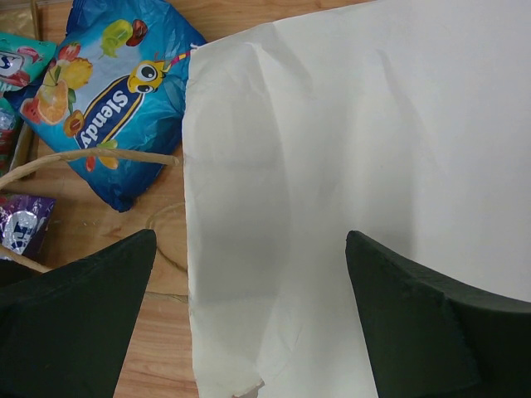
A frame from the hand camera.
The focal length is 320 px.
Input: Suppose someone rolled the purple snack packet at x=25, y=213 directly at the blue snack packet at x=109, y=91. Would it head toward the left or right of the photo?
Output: Right.
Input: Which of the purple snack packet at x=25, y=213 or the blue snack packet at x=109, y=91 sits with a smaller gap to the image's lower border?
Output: The purple snack packet.
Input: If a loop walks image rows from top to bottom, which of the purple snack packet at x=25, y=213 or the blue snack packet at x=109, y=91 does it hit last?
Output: The purple snack packet.
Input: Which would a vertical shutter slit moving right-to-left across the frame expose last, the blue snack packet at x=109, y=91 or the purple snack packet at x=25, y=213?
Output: The purple snack packet.
